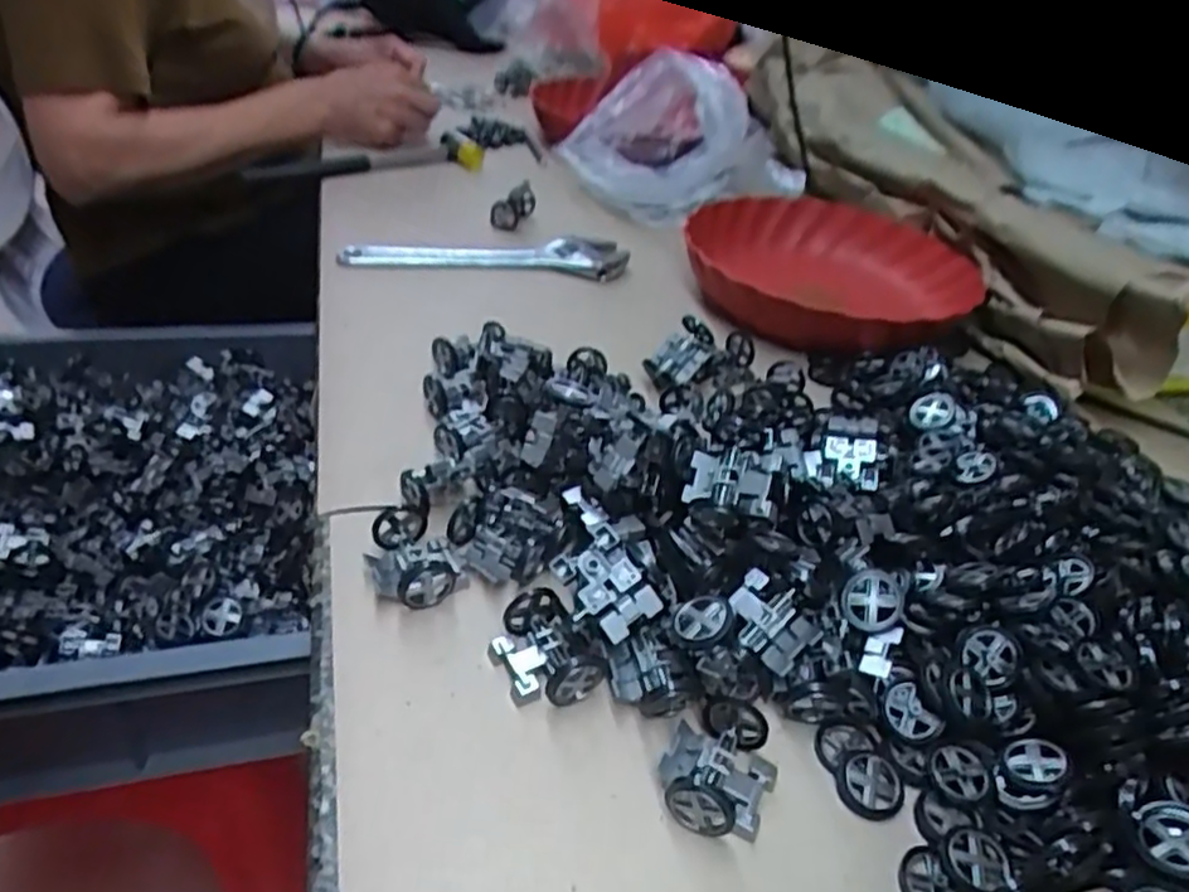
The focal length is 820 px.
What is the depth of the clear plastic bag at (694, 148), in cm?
88.5
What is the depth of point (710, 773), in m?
0.317
